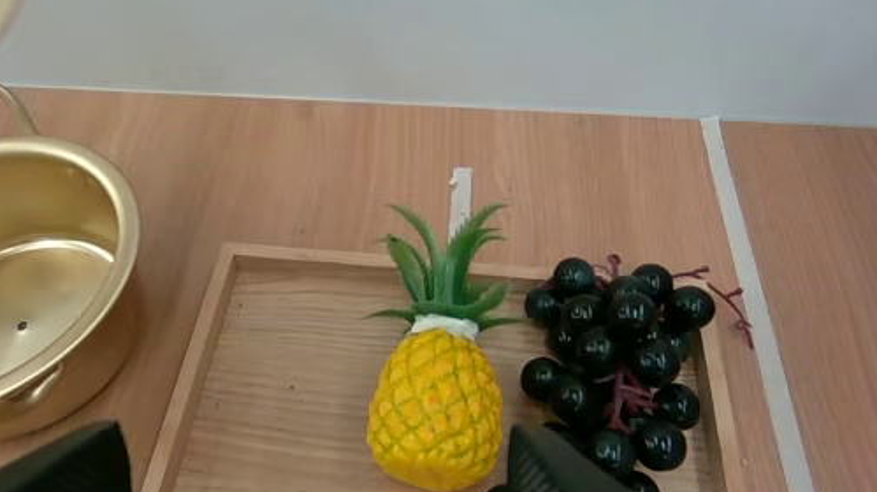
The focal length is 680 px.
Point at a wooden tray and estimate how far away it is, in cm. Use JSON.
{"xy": [262, 477], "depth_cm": 31.4}
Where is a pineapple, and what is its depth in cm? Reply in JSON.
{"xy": [434, 427], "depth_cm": 26.7}
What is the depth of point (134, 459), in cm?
33.0
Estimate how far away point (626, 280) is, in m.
0.315
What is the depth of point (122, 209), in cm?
32.9
